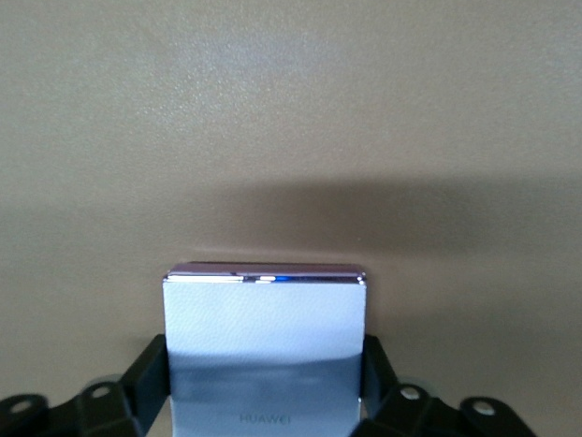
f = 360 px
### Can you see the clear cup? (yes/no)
no

